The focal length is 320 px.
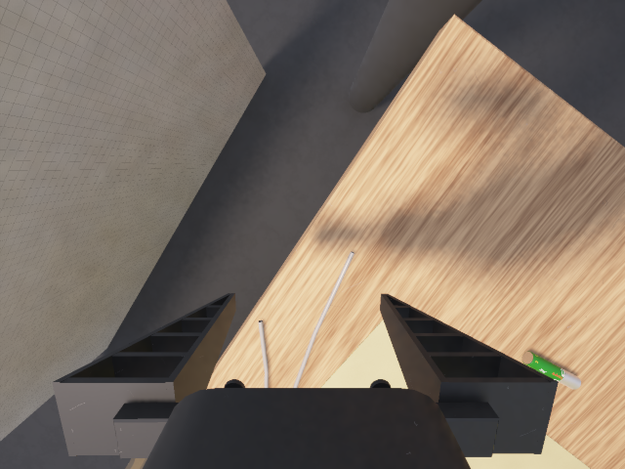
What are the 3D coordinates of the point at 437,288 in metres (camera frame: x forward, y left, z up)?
(0.235, -0.092, -0.040)

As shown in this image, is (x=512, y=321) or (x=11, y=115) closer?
(x=512, y=321)

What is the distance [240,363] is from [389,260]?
14.1cm

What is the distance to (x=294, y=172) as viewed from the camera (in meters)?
0.961

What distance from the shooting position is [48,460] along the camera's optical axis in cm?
119.1

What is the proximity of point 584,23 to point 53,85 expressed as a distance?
1.219m

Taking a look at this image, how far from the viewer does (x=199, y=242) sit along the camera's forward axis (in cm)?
100.9

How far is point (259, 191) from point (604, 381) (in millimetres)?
859

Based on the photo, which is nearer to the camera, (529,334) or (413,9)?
(529,334)

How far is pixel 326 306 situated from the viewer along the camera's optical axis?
0.235m

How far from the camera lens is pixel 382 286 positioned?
9.27 inches

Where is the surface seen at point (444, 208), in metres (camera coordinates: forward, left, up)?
(0.223, -0.093, 0.018)

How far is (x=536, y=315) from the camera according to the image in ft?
0.784

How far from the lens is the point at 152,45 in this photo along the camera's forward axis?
411 millimetres

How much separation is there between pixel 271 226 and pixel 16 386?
672 mm

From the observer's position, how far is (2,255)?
389 mm

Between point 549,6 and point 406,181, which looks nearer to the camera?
point 406,181
